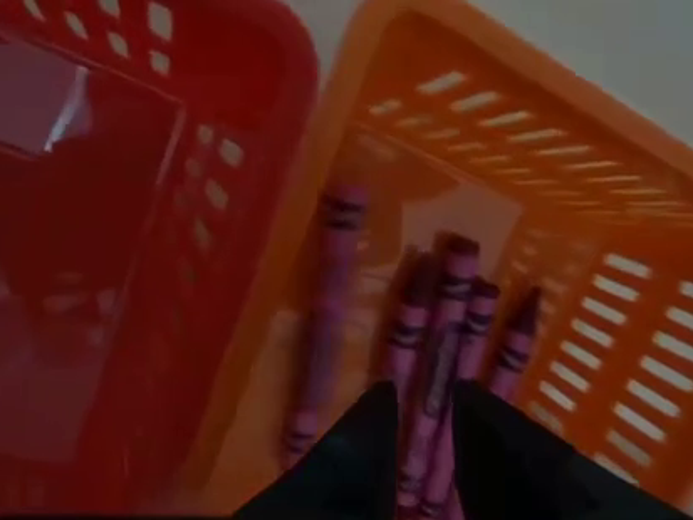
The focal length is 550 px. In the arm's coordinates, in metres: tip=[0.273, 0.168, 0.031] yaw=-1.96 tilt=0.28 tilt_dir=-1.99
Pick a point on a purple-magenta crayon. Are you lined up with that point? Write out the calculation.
Purple-magenta crayon: at (430, 378)
Spot straight below the gripper: (376, 324)
Offset right in the image ≈ 0.014 m
Offset up in the image ≈ -0.016 m
Image right, in the arm's axes = (cos(yaw), sin(yaw)) = (cos(-1.96), sin(-1.96)) = (-0.379, -0.925)
Image up, in the arm's axes = (-sin(yaw), cos(yaw)) = (0.925, -0.379)
Move = offset right × image right + offset up × image up = 0.014 × (-0.379, -0.925) + (-0.016) × (0.925, -0.379) = (-0.020, -0.007) m
Target = tip + move = (0.273, 0.168) + (-0.020, -0.007) = (0.253, 0.161) m
Length of the move = √((-0.020)² + (-0.007)²) = 0.021 m
Lined up (within 0.02 m)? 0.021 ≥ 0.02, so no
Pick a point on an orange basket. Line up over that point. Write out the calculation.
Orange basket: at (673, 252)
Spot straight below the gripper: (376, 324)
Offset right in the image ≈ 0.069 m
Offset up in the image ≈ 0.021 m
Image right, in the arm's axes = (cos(yaw), sin(yaw)) = (cos(-1.96), sin(-1.96)) = (-0.379, -0.925)
Image up, in the arm's axes = (-sin(yaw), cos(yaw)) = (0.925, -0.379)
Move = offset right × image right + offset up × image up = 0.069 × (-0.379, -0.925) + 0.021 × (0.925, -0.379) = (-0.007, -0.072) m
Target = tip + move = (0.273, 0.168) + (-0.007, -0.072) = (0.266, 0.096) m
Length of the move = √((-0.007)² + (-0.072)²) = 0.072 m
Lined up to begin with (within 0.02 m)? 0.072 ≥ 0.02, so no
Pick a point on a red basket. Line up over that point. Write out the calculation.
Red basket: at (88, 202)
Spot straight below the gripper: (376, 324)
Offset right in the image ≈ -0.064 m
Offset up in the image ≈ 0.035 m
Image right, in the arm's axes = (cos(yaw), sin(yaw)) = (cos(-1.96), sin(-1.96)) = (-0.379, -0.925)
Image up, in the arm's axes = (-sin(yaw), cos(yaw)) = (0.925, -0.379)
Move = offset right × image right + offset up × image up = -0.064 × (-0.379, -0.925) + 0.035 × (0.925, -0.379) = (0.057, 0.046) m
Target = tip + move = (0.273, 0.168) + (0.057, 0.046) = (0.330, 0.214) m
Length of the move = √(0.057² + 0.046²) = 0.073 m
Lined up to begin with (within 0.02 m)? 0.073 ≥ 0.02, so no
